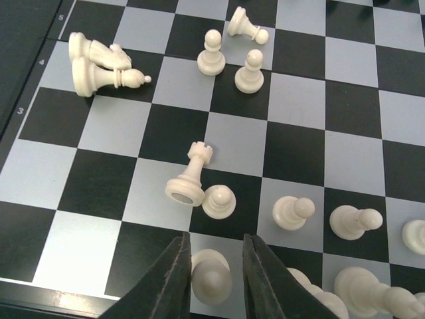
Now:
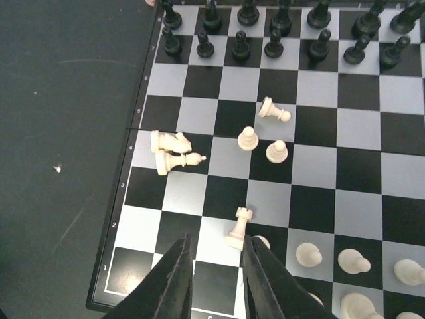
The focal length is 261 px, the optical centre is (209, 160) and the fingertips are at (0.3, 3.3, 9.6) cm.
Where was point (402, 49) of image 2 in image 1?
out of view
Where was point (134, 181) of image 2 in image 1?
[39, 107]
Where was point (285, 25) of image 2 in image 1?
out of view
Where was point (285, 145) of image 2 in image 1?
[261, 69]
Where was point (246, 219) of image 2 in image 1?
[202, 159]
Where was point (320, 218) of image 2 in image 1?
[305, 166]
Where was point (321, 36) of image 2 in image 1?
out of view
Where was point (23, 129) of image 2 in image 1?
out of view
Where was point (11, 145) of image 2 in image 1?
out of view
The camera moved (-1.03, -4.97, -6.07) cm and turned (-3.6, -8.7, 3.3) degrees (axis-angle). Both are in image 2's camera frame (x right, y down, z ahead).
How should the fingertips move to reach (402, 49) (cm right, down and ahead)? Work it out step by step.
Match in image 1: out of view, so can't triangulate
Depth by eye ~ 19.3 cm
Right of the camera ~ 14.4 cm
Down from the camera ~ -8.3 cm
Offset = (right, down, depth) - fingertips = (14.4, -8.3, 19.3) - (0.3, 3.3, 9.6) = (14.1, -11.6, 9.7) cm
Between the fingers? no
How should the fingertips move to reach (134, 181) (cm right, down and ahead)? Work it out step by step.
Match in image 1: (39, 107)
Lens distortion: small
Corrected for the turn = (39, 107) rotated by (3.6, 8.7, -3.3) degrees = (86, 103)
Parallax in y = 103 - 181 = -78 px
Pixels from centre = 103 - 160 = -57 px
Depth = (focal length * move down - pixels from centre * move ahead) / parallax = (261 * (-4.97) - (-57) * (-6.07)) / (-78) = (-1297.17 - 345.99) / (-78) = -1643.16 / (-78) = 21.1 cm
Right of the camera = (x - centre x) * depth / focal length = (134 - 209) * 21.1 / 261 = -6.1 cm
Down from the camera = (y - centre y) * depth / focal length = (181 - 160) * 21.1 / 261 = 1.7 cm
Offset = (right, down, depth) - fingertips = (-6.1, 1.7, 21.1) - (0.3, 3.3, 9.6) = (-6.4, -1.6, 11.5) cm
Between the fingers? no
